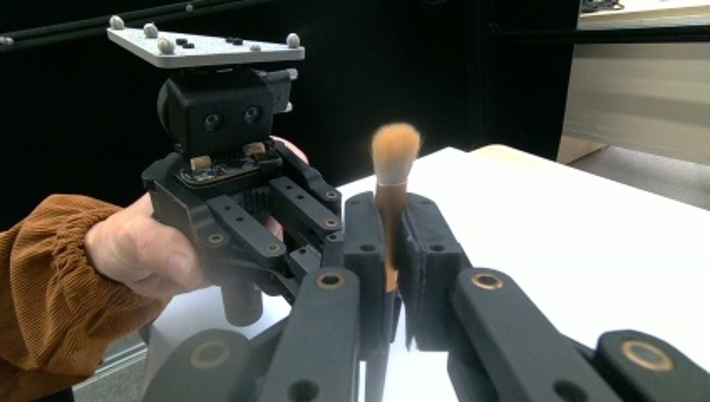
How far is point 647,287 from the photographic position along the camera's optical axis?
11.93 inches

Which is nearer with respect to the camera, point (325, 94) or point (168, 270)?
point (168, 270)

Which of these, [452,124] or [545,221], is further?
[452,124]

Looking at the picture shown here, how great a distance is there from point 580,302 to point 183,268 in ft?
1.01

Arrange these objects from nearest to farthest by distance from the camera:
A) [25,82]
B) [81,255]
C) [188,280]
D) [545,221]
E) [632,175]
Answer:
[188,280] → [81,255] → [545,221] → [25,82] → [632,175]

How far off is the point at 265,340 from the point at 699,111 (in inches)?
64.11

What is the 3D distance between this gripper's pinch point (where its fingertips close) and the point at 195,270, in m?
0.08

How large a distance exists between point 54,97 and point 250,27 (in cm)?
53.9

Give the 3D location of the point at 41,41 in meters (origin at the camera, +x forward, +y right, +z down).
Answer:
(0.865, -0.750, -0.380)

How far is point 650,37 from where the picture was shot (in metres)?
0.92

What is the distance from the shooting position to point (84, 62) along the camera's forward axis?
91.7cm

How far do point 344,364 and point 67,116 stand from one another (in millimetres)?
1181

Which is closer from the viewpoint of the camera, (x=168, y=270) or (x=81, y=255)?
(x=168, y=270)

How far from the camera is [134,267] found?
187 mm

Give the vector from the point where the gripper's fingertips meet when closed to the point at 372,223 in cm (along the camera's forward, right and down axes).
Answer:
(-2.1, -0.4, -0.1)

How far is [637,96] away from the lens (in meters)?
1.33

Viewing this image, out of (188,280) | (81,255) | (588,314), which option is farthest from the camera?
(588,314)

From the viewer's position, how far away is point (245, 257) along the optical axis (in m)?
0.14

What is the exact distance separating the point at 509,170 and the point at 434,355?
34.2cm

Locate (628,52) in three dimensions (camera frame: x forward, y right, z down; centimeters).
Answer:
(129.8, 98.6, -53.0)

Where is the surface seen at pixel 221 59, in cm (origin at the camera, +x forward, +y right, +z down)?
(14.2, -5.2, -5.5)

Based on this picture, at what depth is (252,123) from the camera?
169mm

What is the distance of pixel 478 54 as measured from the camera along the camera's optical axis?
1.38 meters

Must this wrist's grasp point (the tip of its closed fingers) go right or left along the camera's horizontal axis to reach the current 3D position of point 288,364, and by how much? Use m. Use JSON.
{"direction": "left", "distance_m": 0.018}

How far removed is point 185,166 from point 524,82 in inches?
54.23

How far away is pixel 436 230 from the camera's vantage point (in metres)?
0.09

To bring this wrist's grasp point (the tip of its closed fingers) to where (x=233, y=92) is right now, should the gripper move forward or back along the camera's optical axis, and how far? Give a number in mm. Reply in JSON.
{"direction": "forward", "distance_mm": 39}
